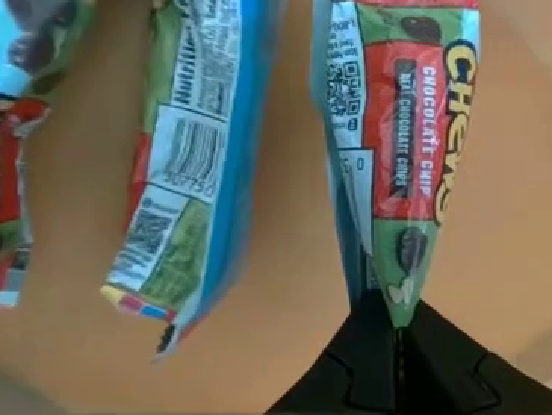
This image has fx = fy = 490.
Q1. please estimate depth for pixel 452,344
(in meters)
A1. Approximately 0.07m.

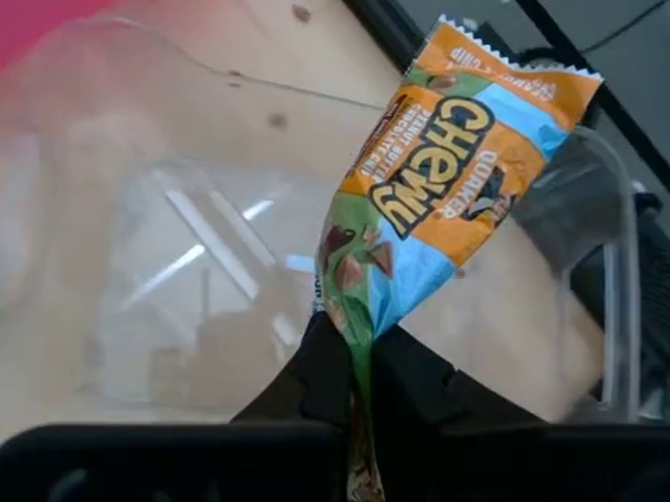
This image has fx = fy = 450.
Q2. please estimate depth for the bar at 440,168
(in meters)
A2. Approximately 0.09m.

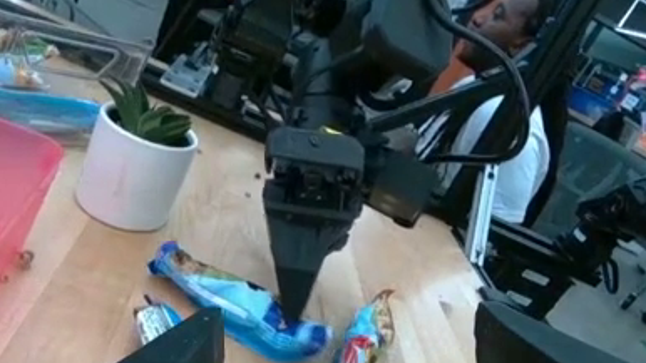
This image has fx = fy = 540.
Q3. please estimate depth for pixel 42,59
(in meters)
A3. Approximately 0.49m.

